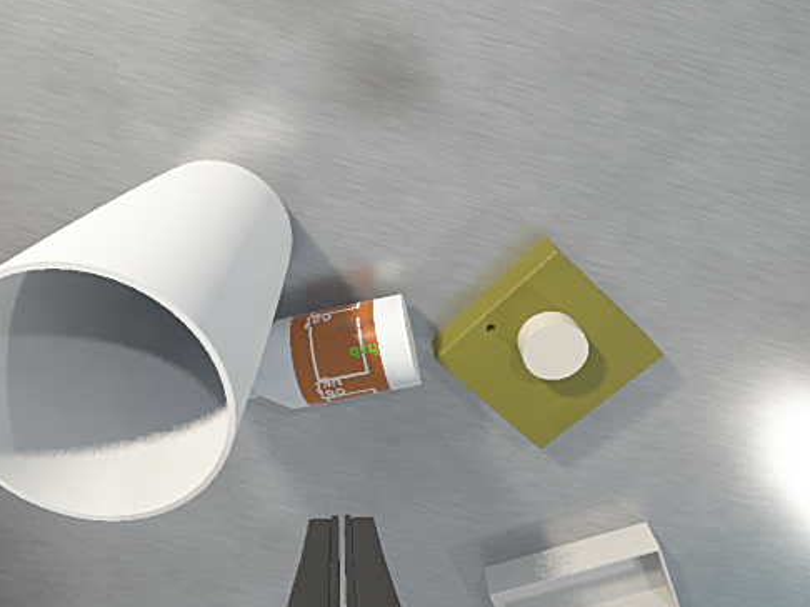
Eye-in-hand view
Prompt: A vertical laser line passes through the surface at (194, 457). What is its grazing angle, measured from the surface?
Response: 0 degrees

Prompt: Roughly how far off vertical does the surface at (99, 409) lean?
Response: 1 degree

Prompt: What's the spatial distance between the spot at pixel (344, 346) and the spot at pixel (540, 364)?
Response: 10cm

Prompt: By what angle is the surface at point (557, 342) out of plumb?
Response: 90 degrees

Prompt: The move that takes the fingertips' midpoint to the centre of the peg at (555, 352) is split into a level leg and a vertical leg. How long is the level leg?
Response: 12cm

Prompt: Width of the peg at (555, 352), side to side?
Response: 3cm

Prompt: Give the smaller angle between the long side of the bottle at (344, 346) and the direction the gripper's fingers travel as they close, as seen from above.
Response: 14 degrees

